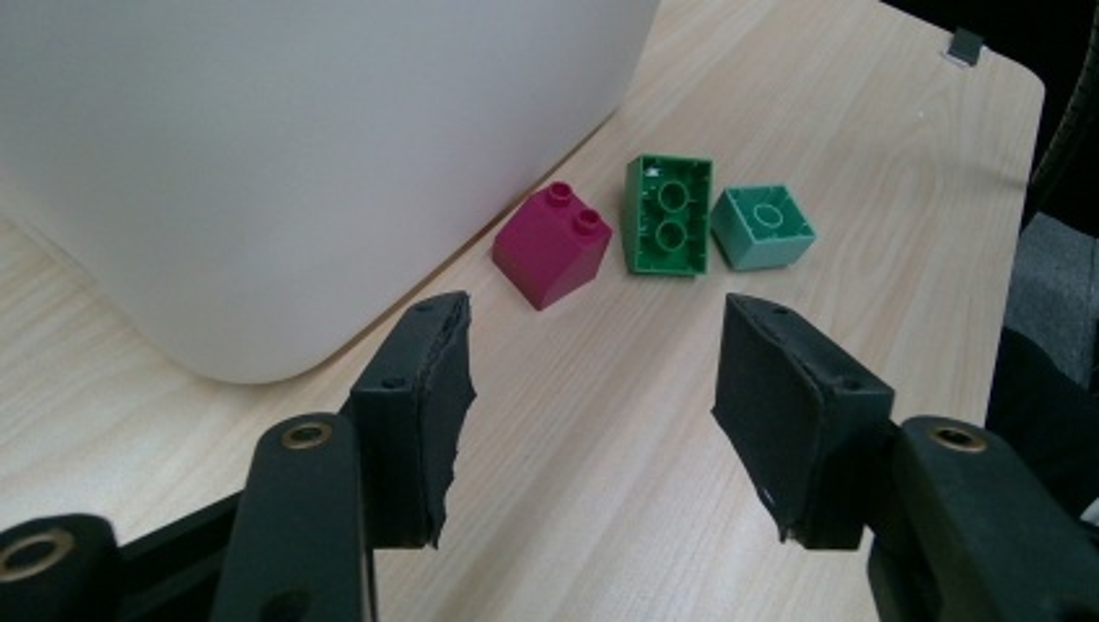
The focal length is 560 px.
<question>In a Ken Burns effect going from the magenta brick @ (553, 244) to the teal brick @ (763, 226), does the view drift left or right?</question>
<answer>Right</answer>
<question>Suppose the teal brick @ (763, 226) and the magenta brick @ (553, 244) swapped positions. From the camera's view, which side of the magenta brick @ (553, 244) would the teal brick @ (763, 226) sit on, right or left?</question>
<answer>Left</answer>
